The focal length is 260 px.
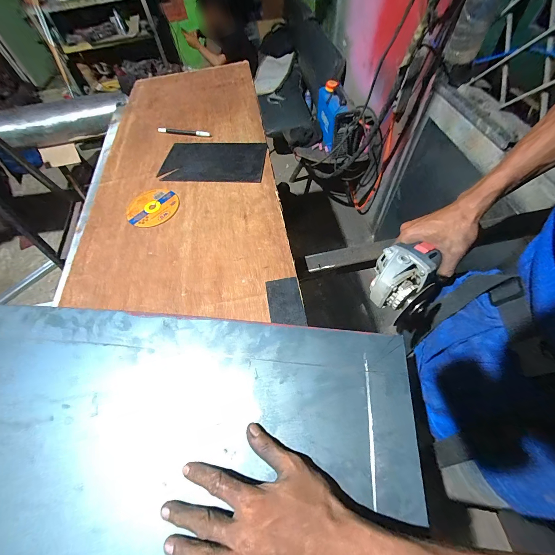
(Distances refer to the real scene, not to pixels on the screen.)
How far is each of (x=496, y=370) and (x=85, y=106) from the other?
2.203 meters

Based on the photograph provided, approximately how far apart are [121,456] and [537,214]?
82.8 centimetres

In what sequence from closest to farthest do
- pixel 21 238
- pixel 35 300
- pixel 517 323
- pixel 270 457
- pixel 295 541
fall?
pixel 295 541 < pixel 270 457 < pixel 517 323 < pixel 35 300 < pixel 21 238

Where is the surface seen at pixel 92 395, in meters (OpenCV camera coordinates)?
(-0.236, 0.151, 0.328)

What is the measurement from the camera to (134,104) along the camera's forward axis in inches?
30.42

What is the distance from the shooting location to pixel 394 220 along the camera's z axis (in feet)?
4.404

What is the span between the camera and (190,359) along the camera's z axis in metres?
0.343

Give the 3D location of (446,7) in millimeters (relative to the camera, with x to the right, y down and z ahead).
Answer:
(520, -831, 791)

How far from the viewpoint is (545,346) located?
0.866ft

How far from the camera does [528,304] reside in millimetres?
286

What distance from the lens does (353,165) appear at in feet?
4.389

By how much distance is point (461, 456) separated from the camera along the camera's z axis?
35.8cm

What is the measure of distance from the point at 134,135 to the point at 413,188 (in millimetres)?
1174

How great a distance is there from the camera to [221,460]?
280 millimetres

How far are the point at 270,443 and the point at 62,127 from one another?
2.148 metres

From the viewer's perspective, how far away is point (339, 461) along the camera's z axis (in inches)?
10.83

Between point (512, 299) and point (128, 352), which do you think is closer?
point (512, 299)

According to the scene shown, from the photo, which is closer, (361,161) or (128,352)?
(128,352)

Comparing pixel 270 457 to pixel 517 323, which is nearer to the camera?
pixel 270 457

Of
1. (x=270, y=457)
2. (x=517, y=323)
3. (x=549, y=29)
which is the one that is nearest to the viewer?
(x=270, y=457)

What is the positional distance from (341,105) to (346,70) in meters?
0.333

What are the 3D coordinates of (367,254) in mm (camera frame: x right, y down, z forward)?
(173, -44, 494)

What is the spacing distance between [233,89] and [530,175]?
78.3 cm
